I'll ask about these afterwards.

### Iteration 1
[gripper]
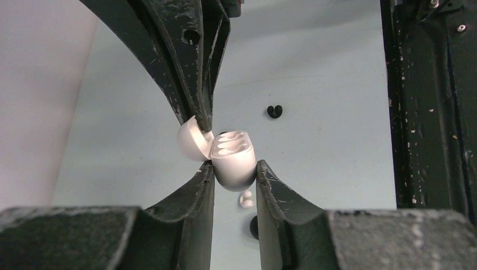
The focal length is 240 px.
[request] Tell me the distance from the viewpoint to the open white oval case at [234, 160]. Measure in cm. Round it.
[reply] approx. 13cm

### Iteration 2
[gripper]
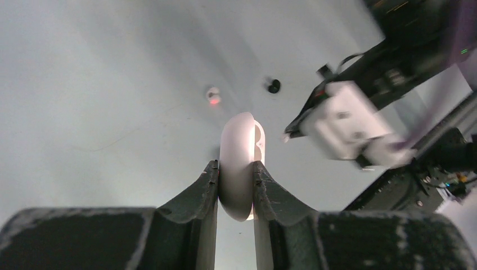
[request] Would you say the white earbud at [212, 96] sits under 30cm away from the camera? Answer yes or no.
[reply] no
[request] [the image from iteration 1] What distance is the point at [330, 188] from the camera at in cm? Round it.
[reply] approx. 36cm
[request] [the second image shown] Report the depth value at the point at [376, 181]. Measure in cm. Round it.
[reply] approx. 49cm
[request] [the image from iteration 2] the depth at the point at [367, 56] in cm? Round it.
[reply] approx. 24cm
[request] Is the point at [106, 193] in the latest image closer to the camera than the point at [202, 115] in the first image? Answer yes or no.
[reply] no
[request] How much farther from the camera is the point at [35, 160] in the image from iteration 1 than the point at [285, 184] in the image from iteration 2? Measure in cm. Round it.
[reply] 12cm
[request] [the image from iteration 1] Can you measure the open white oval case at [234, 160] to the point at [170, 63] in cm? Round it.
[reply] approx. 6cm
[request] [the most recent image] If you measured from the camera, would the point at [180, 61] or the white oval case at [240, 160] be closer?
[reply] the white oval case at [240, 160]
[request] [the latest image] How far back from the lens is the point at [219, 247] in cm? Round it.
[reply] approx. 37cm
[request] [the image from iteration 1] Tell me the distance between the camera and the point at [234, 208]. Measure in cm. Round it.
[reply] approx. 41cm
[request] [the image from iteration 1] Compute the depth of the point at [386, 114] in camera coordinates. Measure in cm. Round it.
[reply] approx. 36cm
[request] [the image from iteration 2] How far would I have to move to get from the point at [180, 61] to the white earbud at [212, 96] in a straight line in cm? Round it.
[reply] approx. 8cm
